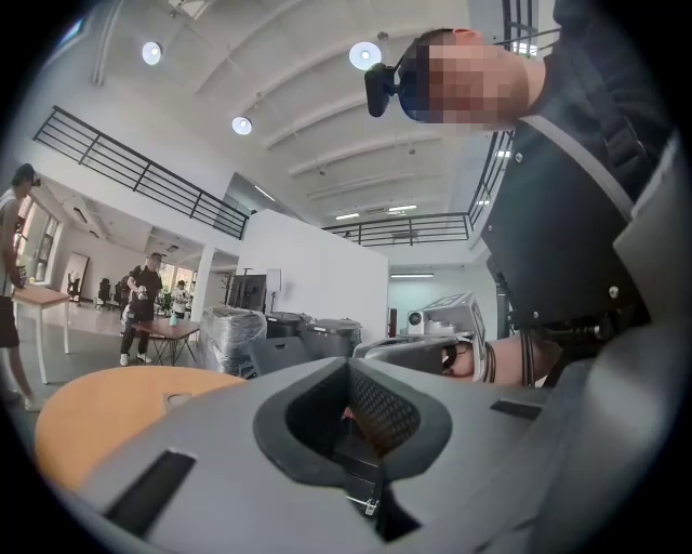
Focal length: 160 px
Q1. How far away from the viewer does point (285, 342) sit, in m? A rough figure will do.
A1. 1.4 metres

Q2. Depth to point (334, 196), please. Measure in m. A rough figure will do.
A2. 7.4 metres

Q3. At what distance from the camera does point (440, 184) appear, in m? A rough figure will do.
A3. 5.8 metres

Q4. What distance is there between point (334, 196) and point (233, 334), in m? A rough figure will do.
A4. 7.5 metres

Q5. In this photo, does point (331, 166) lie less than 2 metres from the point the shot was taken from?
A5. no

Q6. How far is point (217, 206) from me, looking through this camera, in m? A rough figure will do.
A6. 4.0 metres

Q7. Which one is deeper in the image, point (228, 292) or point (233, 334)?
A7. point (228, 292)

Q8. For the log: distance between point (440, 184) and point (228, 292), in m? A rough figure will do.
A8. 8.5 metres

